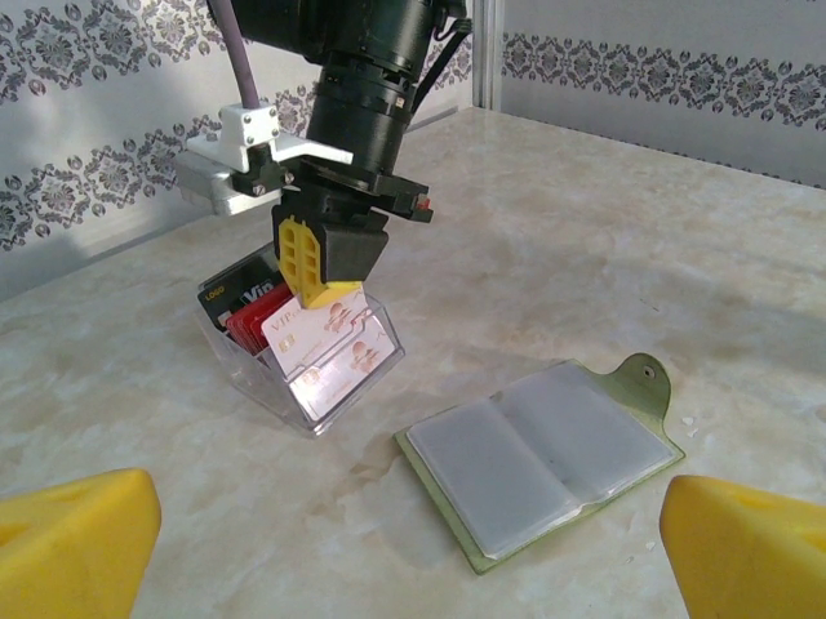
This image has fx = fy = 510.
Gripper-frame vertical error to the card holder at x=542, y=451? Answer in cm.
14.7 centimetres down
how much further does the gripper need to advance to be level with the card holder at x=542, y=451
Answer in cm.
18.1 centimetres
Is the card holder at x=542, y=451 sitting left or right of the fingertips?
right
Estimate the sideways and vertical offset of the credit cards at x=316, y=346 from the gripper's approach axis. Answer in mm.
65 millimetres left, 107 millimetres down
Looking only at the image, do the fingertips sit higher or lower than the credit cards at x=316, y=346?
lower
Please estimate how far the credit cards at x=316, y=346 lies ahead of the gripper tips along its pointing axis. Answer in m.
0.244 metres
